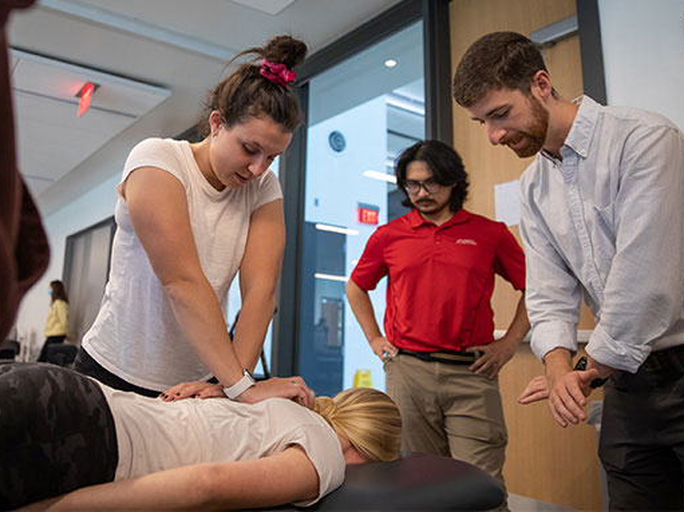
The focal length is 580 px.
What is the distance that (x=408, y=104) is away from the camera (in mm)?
4851

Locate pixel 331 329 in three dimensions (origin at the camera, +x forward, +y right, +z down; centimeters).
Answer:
(414, -8, 52)

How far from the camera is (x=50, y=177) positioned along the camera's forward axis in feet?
22.9

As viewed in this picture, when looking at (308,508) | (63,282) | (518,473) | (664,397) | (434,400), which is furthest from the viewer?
(63,282)

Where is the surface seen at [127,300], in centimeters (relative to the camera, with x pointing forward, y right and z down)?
(136, -50, 10)

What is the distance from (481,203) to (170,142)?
1.66 m

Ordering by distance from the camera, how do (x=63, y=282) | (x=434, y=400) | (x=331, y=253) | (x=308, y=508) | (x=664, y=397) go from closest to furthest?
(x=308, y=508), (x=664, y=397), (x=434, y=400), (x=331, y=253), (x=63, y=282)

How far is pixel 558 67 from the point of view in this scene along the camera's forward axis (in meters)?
2.44

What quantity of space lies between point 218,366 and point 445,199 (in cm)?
119

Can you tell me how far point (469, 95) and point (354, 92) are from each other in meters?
2.75

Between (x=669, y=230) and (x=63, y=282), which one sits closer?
(x=669, y=230)

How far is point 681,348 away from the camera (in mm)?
1231

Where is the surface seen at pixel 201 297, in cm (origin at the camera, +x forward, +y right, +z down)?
(125, -30, 9)

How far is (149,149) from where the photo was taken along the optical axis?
4.33 ft

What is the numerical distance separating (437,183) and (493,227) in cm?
26

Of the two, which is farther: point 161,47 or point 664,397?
point 161,47

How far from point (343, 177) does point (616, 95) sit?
2.52 metres

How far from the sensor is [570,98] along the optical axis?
2.39 meters

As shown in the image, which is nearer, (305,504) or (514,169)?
(305,504)

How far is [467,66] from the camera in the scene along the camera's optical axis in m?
1.49

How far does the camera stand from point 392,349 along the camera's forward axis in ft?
6.74

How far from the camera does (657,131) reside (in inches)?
49.0

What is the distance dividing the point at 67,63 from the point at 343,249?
2.33 meters
